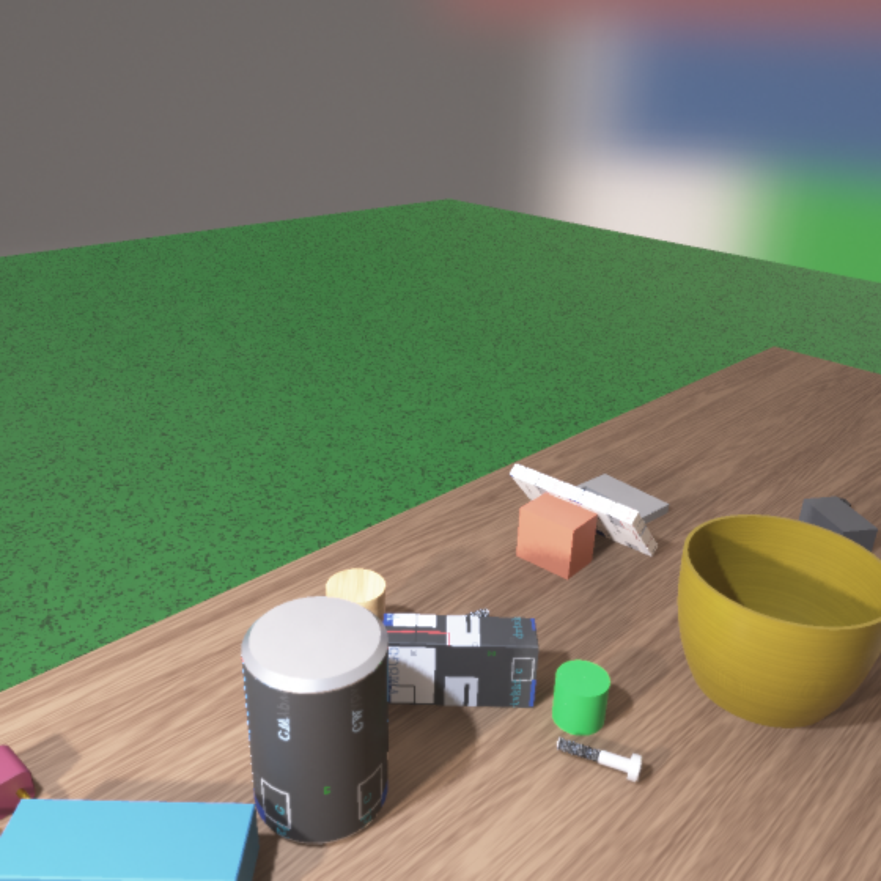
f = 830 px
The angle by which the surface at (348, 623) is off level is 0 deg.
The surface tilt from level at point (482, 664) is 90 deg.
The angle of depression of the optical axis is 25 deg.
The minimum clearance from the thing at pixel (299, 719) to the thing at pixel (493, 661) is 3.9 centimetres.
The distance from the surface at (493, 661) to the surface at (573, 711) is 5.7 centimetres.
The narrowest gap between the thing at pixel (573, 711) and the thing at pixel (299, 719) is 11.3 centimetres.
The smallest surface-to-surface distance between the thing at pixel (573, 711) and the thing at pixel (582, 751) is 1.4 centimetres.
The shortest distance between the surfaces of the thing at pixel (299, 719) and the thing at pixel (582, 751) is 10.2 centimetres.
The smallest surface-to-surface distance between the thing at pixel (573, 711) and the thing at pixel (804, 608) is 6.0 centimetres.
